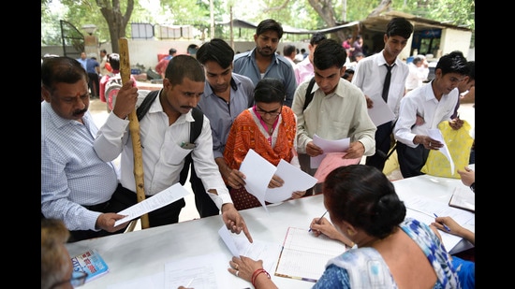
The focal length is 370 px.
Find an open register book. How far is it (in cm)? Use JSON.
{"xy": [306, 254], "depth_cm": 146.7}
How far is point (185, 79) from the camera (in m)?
1.576
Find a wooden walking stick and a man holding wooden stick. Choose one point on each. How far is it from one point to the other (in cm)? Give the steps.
Wooden walking stick: pixel (133, 129), depth ≈ 156.9 cm
Man holding wooden stick: pixel (168, 143), depth ≈ 167.7 cm
Difference in the image plane ≈ 13.5 cm
Depth difference = 167.7 - 156.9 = 10.8 cm
Distance = √(difference in the image plane² + depth difference²) = √(13.5² + 10.8²) = 17.3 cm
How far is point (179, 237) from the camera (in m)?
1.564
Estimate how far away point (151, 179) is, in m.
1.727
